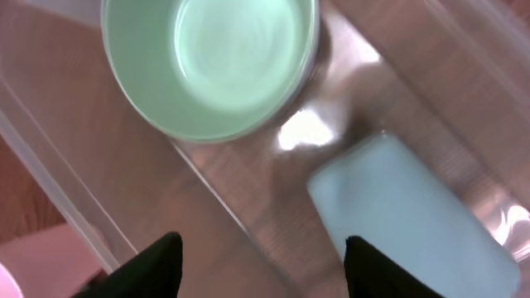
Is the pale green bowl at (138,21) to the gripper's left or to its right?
left
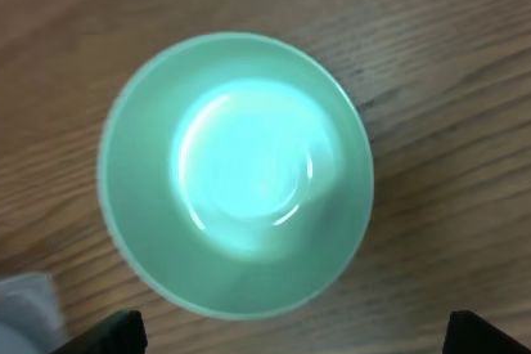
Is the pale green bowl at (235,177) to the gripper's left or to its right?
left
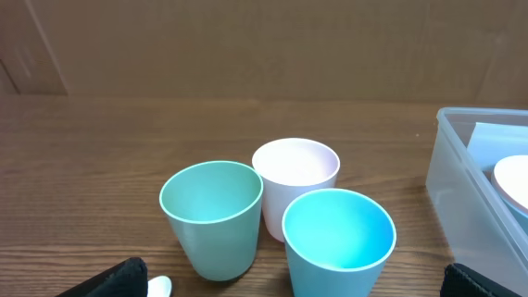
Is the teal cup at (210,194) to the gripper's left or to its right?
left
